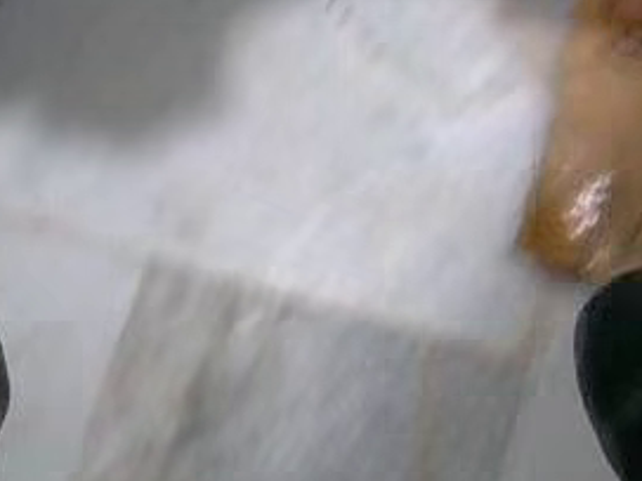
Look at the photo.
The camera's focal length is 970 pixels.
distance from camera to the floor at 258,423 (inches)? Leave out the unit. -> 28.4
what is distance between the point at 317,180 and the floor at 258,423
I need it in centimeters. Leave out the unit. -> 20.0
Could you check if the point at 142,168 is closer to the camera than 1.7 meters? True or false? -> true
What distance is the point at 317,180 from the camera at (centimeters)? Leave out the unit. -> 78.3
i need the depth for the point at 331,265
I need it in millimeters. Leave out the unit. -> 754
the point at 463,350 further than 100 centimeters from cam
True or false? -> false
